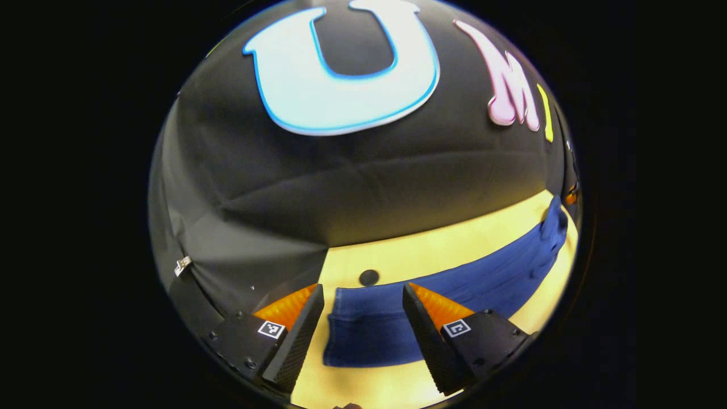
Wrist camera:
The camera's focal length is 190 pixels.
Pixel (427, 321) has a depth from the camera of 83mm.
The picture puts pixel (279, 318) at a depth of 83mm.
